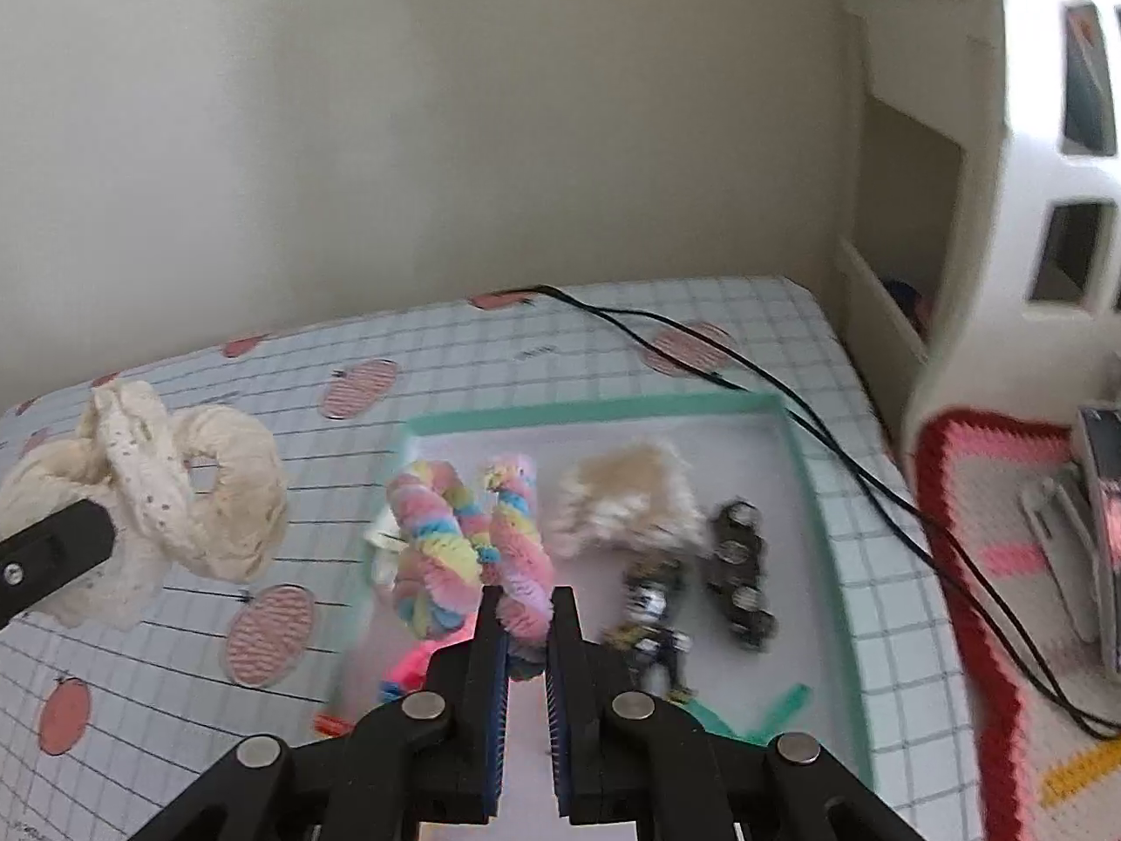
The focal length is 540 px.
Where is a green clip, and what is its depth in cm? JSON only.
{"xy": [774, 708], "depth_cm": 19.9}
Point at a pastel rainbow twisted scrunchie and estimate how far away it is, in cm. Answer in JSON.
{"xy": [467, 543], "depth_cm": 10.1}
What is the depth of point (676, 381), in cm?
35.2
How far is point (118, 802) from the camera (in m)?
0.206
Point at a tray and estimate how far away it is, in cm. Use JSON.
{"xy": [596, 409], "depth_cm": 31.3}
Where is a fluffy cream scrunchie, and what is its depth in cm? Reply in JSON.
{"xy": [623, 494], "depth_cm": 25.0}
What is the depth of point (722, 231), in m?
0.475
